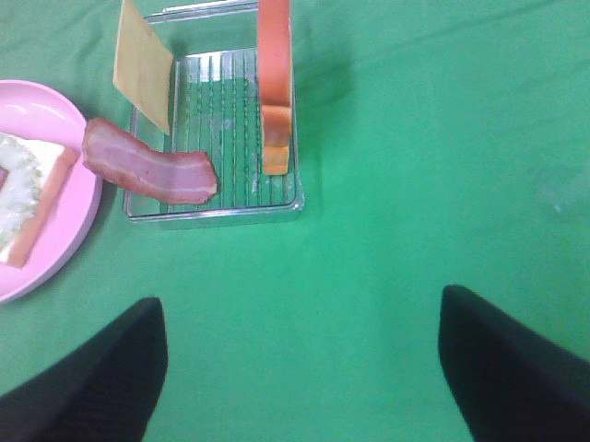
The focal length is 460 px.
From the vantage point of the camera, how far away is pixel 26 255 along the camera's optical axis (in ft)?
1.271

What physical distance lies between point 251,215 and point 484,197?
0.599 feet

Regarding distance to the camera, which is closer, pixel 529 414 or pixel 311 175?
pixel 529 414

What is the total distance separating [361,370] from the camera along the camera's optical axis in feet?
1.083

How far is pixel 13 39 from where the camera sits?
0.477 metres

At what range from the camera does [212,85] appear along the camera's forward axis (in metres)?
0.430

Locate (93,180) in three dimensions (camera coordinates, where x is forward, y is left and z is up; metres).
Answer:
(0.378, 0.164, 0.020)

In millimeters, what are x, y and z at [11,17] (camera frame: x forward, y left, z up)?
(487, 297, 196)

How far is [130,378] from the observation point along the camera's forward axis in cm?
9.7

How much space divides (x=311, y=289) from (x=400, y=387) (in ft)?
0.303

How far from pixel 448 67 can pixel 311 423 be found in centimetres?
30.9

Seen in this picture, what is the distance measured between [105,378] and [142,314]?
20 millimetres

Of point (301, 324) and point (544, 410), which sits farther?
point (301, 324)

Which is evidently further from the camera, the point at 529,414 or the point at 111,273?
the point at 111,273

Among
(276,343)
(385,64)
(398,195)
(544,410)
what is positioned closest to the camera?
(544,410)

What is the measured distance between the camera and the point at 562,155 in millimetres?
365

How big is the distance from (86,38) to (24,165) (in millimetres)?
154

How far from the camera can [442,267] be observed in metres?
0.347

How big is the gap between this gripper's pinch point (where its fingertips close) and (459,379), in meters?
0.041

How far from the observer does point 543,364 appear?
81 mm

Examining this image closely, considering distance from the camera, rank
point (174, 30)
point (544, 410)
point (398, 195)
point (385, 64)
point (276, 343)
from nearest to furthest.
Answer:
point (544, 410), point (276, 343), point (398, 195), point (385, 64), point (174, 30)

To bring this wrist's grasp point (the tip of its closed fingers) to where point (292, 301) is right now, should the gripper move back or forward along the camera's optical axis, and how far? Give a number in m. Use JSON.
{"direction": "forward", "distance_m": 0.232}

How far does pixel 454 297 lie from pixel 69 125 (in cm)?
40.1

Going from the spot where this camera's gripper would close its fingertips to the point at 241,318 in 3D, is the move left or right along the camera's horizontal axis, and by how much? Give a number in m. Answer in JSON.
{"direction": "left", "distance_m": 0.041}

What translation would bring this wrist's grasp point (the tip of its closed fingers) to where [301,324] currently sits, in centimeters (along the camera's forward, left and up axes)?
(22.5, -0.5, -5.9)

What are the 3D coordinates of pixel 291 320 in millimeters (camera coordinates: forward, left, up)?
(348, 2, -88)

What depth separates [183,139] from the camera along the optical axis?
0.413 m
